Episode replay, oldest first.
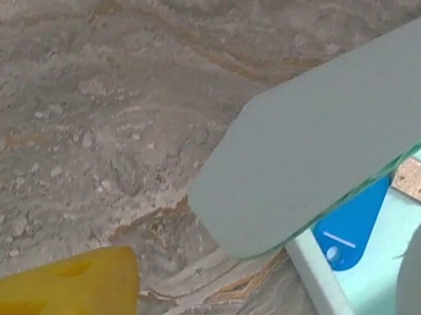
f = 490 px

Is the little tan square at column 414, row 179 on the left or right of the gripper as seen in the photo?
To center on the little tan square at column 414, row 179, the arm must translate right.

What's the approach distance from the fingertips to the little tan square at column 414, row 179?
Measured along the approach axis, the fingertips are short of the little tan square at column 414, row 179 by 4.2in.

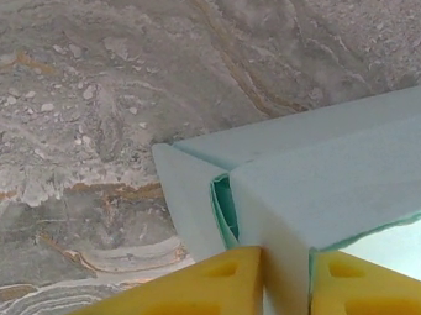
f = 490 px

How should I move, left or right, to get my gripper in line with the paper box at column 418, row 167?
To line up with the paper box at column 418, row 167, the gripper must shift right.

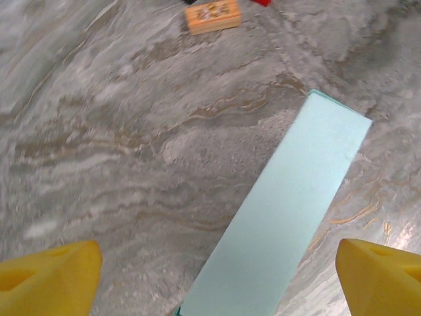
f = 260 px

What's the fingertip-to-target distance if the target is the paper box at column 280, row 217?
Distance from the fingertips to the paper box at column 280, row 217: 2.2in.

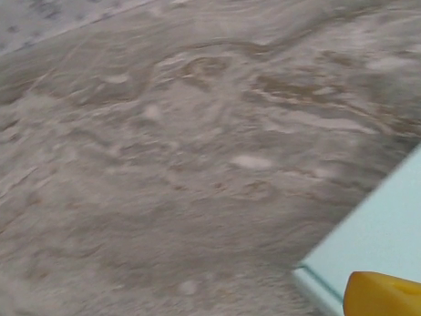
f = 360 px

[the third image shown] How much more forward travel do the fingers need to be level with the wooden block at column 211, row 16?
Along the tool axis, the wooden block at column 211, row 16 sits beyond the tool tip by 10.4in.

